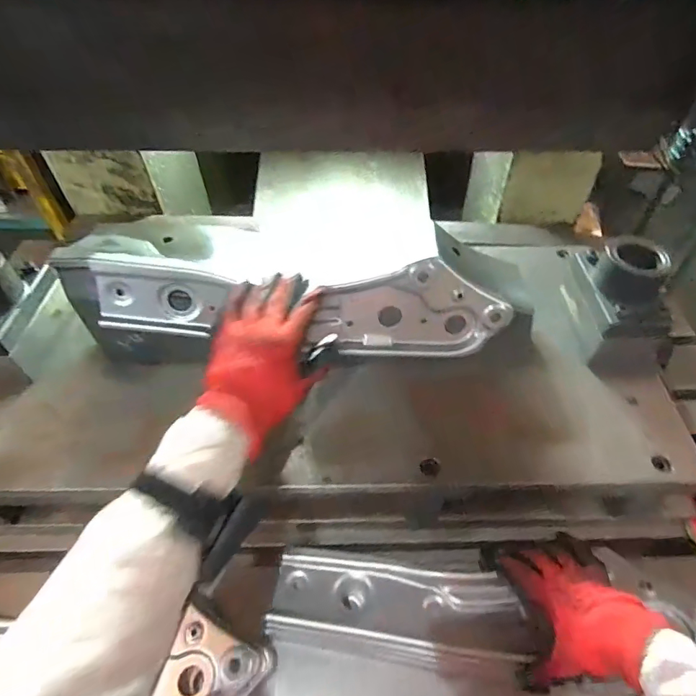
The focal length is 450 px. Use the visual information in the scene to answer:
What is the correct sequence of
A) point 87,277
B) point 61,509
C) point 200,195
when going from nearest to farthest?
point 87,277 → point 61,509 → point 200,195

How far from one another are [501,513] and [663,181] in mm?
1978

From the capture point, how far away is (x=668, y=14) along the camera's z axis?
26.8 centimetres

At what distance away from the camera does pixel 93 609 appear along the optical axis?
260 millimetres

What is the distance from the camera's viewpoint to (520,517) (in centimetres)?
52.6

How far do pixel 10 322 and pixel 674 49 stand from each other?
2.103 feet

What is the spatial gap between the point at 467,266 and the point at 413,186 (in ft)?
2.419

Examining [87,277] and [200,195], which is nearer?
[87,277]

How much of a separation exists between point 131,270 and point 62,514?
0.304 m

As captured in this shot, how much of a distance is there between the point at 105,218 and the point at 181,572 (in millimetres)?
810

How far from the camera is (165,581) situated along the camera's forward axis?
11.68 inches

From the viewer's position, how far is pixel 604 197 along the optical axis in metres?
2.130

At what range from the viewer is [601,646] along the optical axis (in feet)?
1.153

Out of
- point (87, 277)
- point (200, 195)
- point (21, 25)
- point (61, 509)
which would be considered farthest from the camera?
point (200, 195)

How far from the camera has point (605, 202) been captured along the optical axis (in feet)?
7.042

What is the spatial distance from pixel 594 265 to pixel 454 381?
0.230 metres

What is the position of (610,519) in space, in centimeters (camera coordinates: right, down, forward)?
(30.2, 19.7, 50.5)

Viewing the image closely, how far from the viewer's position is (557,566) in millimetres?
427

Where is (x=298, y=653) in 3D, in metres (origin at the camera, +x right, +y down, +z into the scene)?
(-0.050, 0.313, 0.468)

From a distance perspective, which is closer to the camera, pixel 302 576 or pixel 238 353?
pixel 238 353

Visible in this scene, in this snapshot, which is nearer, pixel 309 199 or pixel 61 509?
pixel 61 509

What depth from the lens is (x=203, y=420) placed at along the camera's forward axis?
343 mm

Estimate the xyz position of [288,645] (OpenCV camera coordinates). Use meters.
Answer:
(-0.060, 0.308, 0.472)
